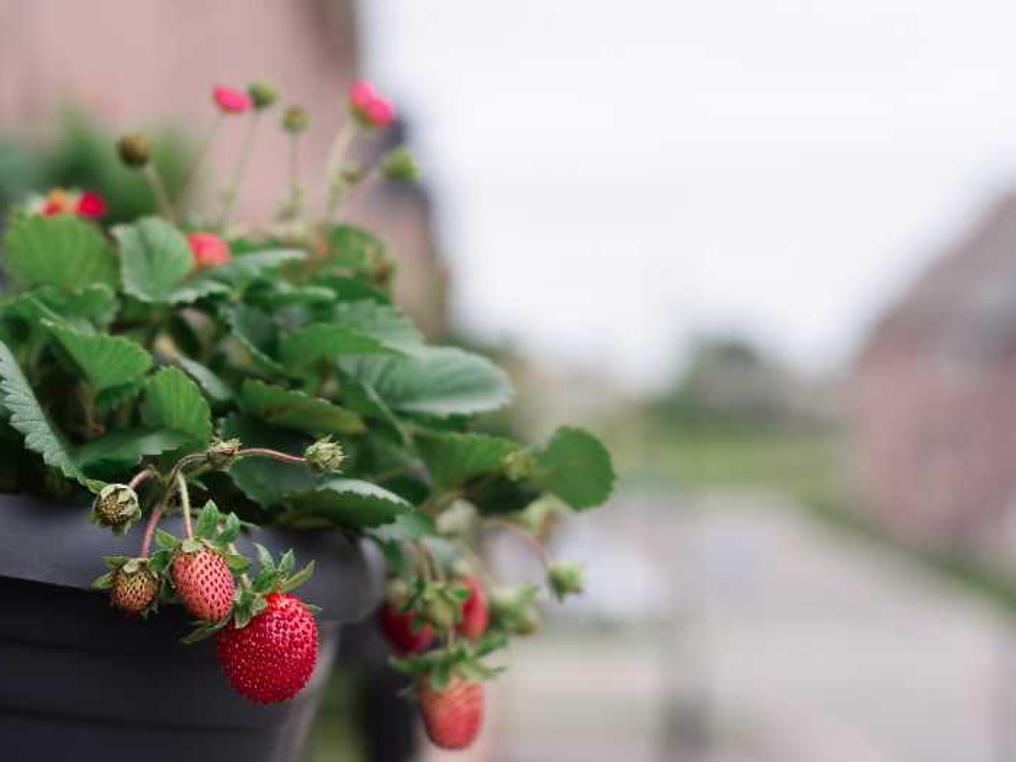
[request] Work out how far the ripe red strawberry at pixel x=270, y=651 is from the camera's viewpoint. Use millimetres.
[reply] Roughly 546 mm from the viewpoint.
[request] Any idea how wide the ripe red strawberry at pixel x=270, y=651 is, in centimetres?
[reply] About 2.6 cm, judging by the image.
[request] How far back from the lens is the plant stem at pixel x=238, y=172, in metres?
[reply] 0.733 m from the camera.
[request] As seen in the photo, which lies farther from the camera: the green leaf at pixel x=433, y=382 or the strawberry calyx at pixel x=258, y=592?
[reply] The more distant is the green leaf.
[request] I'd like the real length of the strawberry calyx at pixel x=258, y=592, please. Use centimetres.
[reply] close to 4.1 cm
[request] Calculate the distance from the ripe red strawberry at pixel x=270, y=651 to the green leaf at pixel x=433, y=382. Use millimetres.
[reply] Roughly 141 mm in a straight line.
